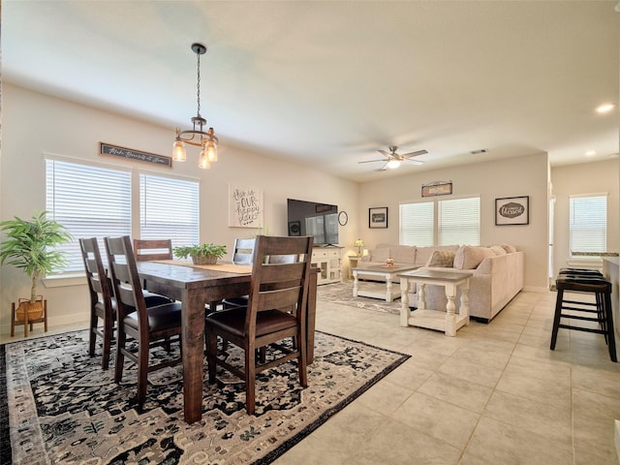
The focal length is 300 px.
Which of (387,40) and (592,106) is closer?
(387,40)

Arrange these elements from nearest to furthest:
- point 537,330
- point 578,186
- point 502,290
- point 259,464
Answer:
point 259,464 → point 537,330 → point 502,290 → point 578,186

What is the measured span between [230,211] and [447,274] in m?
3.47

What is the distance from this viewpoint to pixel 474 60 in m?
2.70

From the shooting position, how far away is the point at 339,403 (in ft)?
6.03

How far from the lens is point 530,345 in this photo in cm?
279

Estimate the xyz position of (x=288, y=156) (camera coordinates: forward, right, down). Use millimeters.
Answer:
(5785, -420, -1466)

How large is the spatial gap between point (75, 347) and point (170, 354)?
37.6 inches

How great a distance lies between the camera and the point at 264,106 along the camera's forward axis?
141 inches

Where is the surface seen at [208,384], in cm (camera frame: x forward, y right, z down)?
(207, -70, 105)

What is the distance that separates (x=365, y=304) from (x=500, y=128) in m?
3.20

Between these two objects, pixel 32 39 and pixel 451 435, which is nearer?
pixel 451 435

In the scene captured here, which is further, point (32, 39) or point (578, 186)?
point (578, 186)

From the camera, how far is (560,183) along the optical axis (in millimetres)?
6508

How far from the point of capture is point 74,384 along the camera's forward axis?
81.4 inches

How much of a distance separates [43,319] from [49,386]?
152 centimetres

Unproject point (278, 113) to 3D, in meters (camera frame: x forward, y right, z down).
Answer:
(3.82, -0.40, -1.51)

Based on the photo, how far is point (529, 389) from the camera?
78.7 inches

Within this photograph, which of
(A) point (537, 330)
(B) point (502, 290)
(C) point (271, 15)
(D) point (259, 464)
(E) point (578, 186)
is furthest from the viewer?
(E) point (578, 186)

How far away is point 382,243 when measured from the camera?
7719mm

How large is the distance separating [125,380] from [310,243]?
1653 mm

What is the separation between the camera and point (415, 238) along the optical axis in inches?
287

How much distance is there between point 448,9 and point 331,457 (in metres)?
2.86
